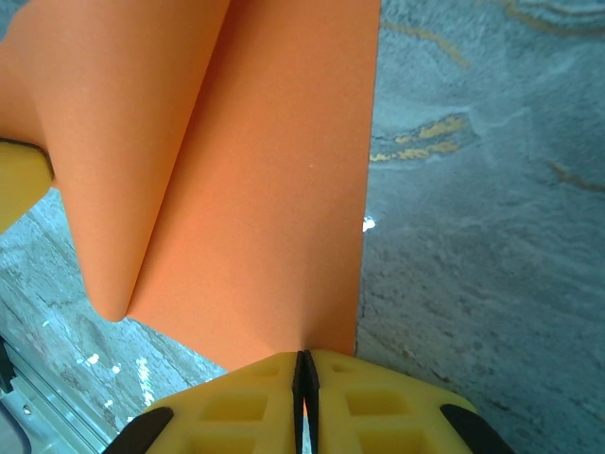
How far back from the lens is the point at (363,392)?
7.0 centimeters
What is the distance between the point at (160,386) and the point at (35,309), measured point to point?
12.0 centimeters
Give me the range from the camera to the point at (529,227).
5.4 centimeters
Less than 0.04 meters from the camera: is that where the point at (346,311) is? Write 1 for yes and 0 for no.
0
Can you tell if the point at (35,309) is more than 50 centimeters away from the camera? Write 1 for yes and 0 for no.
0
